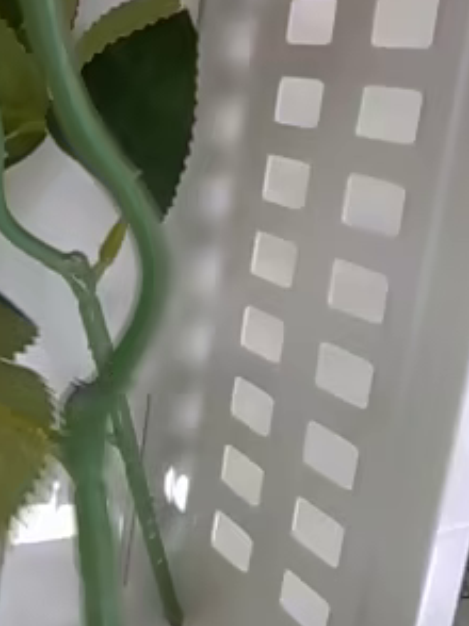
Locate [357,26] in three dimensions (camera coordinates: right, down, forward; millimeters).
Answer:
(34, -80, 231)

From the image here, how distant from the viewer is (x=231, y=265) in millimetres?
278

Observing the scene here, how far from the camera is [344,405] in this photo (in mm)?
243

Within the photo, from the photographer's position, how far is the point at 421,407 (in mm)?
220

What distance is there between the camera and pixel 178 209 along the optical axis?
0.879ft

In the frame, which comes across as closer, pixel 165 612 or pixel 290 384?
pixel 290 384

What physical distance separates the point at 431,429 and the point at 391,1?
11.3 centimetres

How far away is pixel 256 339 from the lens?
273mm

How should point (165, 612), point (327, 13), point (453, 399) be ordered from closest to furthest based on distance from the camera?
point (453, 399), point (327, 13), point (165, 612)

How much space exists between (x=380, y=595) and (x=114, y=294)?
11.8 centimetres

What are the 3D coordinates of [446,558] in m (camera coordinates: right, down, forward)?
(0.055, 0.063, 0.223)

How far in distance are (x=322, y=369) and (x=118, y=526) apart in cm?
9.8

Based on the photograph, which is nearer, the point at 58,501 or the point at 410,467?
the point at 410,467

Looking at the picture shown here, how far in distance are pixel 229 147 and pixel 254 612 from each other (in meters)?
0.152

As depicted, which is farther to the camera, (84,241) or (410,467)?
(84,241)

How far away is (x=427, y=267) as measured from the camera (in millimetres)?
215

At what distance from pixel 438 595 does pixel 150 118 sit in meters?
0.146

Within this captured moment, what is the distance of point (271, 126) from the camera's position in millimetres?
261

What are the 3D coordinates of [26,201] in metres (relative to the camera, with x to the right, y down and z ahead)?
(-0.061, -0.033, 0.241)

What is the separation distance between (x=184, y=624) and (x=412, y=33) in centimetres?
21.7

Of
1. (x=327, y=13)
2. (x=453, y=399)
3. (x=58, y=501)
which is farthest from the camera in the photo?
(x=58, y=501)

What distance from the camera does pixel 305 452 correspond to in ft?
0.845

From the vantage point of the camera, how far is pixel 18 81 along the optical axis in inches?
7.23
